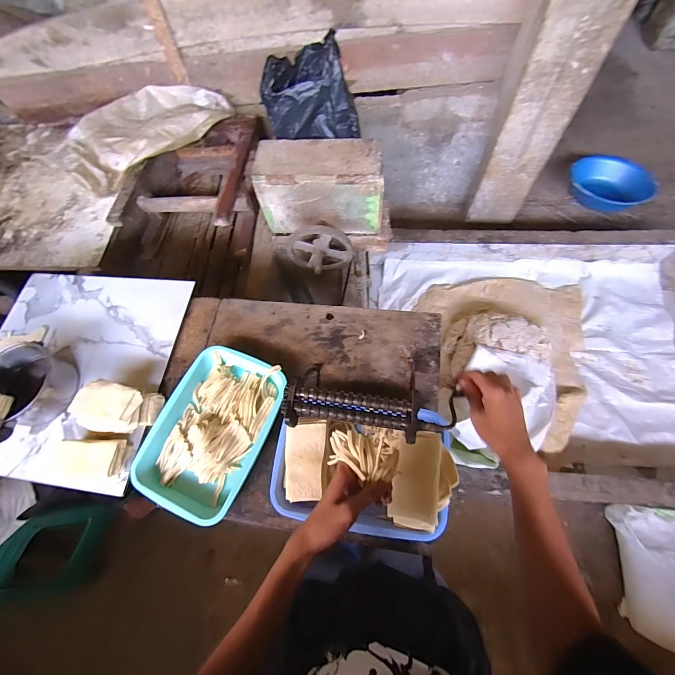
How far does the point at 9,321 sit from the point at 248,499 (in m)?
0.80

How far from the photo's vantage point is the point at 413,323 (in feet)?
2.48

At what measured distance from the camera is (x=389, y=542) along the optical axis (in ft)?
2.01

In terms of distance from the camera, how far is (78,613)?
130.8 cm

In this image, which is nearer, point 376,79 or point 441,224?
point 376,79

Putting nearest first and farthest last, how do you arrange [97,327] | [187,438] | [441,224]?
1. [187,438]
2. [97,327]
3. [441,224]

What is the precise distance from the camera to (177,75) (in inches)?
54.80

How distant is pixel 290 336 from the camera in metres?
0.78

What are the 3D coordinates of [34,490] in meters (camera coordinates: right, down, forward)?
(-0.897, 0.453, 0.999)

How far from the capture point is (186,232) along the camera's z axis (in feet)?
4.68

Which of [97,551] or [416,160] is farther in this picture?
[416,160]

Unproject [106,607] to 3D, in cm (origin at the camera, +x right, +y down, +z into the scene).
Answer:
(-92.0, 107.0, 134.6)

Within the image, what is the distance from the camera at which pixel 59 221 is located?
4.269 ft

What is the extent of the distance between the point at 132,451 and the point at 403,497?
0.54 metres

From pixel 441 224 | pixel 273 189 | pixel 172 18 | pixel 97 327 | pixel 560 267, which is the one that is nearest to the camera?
pixel 97 327

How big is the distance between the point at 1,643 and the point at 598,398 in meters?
2.43

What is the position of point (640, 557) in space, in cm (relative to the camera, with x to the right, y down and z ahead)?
(104.6, 76.0, 117.2)

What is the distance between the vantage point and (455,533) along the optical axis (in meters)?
1.28

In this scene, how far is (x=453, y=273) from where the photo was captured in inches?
66.76

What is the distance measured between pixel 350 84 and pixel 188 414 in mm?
1480

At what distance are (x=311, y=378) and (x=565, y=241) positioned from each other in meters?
1.47

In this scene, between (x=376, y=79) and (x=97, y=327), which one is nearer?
(x=97, y=327)

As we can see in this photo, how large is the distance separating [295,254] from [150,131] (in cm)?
85.0
